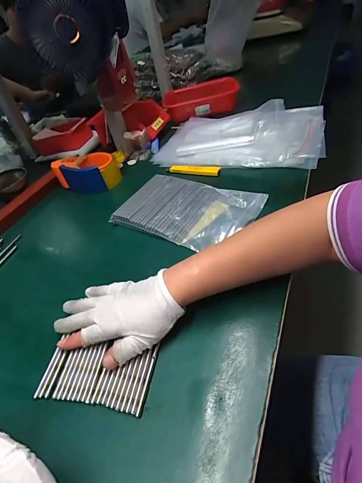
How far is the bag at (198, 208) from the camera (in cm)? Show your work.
Edges: (109, 222), (267, 195)
Physical span: about 28.3 cm
Span in pixels = sqrt((267 - 109)^2 + (222 - 195)^2) = 160 px
Focal length: about 300 px
Depth = focal length * physical span / span in pixels = 300 * 28.3 / 160 = 53.1 cm
